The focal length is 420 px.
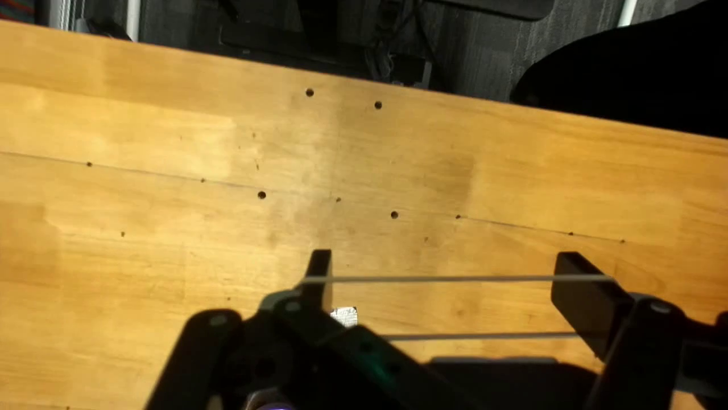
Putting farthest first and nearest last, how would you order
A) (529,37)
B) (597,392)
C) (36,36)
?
(529,37) → (36,36) → (597,392)

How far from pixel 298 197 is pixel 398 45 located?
0.977 meters

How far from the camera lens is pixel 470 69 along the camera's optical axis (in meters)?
1.337

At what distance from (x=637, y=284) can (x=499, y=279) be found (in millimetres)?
175

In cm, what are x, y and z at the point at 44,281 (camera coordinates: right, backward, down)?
(-38.4, -49.7, 8.9)

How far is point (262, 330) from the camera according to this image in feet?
0.367

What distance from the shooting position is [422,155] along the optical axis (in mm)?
485

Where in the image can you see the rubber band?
(455, 279)

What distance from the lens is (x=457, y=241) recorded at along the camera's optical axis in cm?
50.9

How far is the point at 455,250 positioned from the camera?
0.512 m

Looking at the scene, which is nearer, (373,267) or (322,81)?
(322,81)

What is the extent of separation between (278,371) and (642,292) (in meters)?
0.550

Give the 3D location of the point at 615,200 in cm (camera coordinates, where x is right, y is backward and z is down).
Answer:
(29.8, -50.0, -0.8)

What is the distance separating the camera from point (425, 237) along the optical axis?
508mm

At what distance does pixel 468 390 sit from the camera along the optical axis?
0.085 meters

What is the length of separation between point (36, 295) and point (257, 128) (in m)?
0.335

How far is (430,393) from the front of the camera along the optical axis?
74 mm

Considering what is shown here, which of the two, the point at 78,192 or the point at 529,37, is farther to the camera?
the point at 529,37
